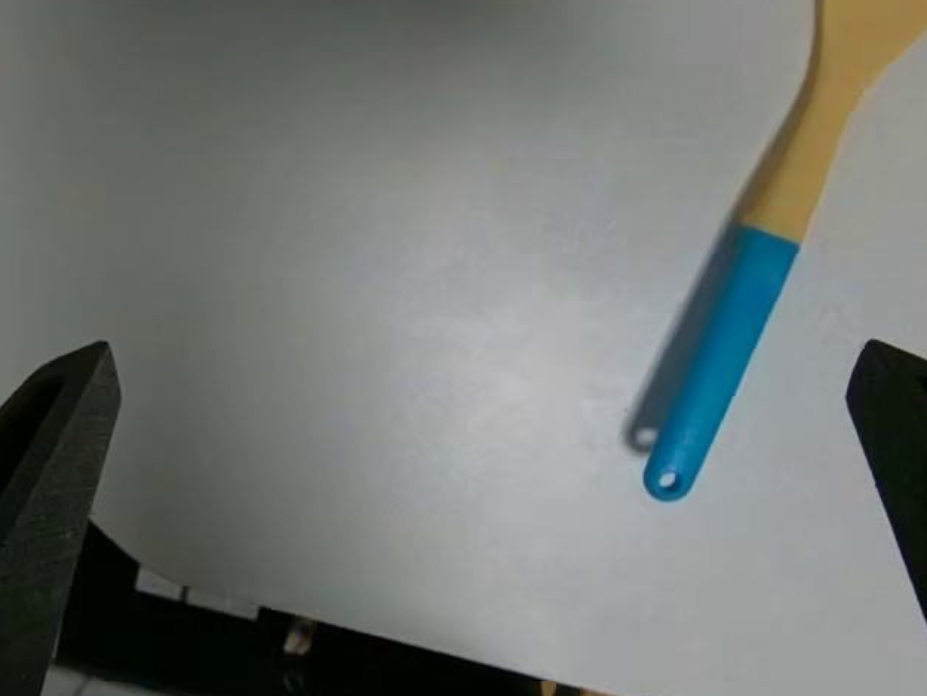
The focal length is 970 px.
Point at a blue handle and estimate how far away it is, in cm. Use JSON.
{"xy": [763, 254], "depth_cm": 24.6}
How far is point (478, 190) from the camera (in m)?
0.256
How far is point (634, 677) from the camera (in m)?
0.319
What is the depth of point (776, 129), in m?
0.249
